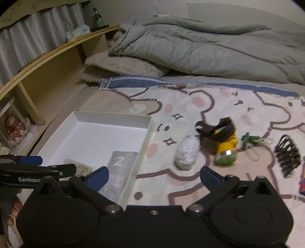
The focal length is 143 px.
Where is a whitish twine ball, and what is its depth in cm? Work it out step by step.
Position in the image: (188, 153)
Opposite edges: (176, 148), (198, 155)
Apparent size = √((198 − 176)² + (155 − 148)²) = 23 px
Actual size ≈ 5.0 cm
Depth = focal length × actual size ÷ apparent size = 143 × 5.0 ÷ 23 = 31.1 cm
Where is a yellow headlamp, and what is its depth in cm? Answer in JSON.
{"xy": [225, 148], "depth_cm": 28.2}
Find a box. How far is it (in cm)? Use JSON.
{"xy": [112, 115], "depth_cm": 43.9}
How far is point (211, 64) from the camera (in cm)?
58.1
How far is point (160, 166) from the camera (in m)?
0.33
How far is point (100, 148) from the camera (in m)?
0.40
